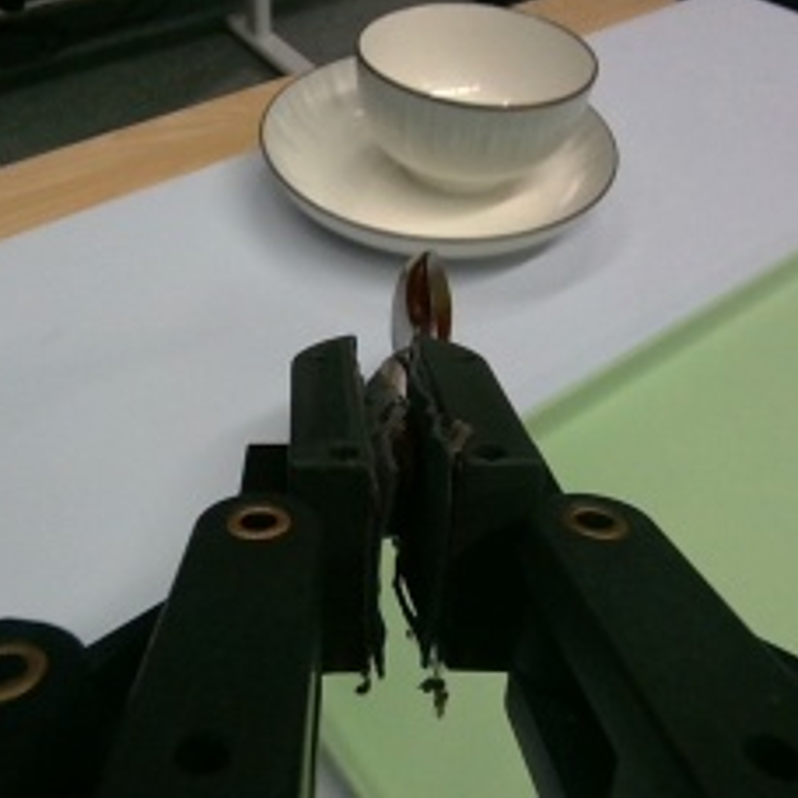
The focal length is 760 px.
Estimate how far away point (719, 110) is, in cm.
47.3
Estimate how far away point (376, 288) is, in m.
0.357
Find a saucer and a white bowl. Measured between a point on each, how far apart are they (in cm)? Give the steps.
Saucer: pixel (358, 194), depth ~ 39.4 cm
White bowl: pixel (474, 71), depth ~ 40.5 cm
Difference in the image plane ~ 9.3 cm
Depth difference = 40.5 - 39.4 = 1.1 cm
Distance = sqrt(difference in the image plane**2 + depth difference**2) = sqrt(9.3**2 + 1.1**2) = 9.4 cm
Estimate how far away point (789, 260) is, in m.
0.354
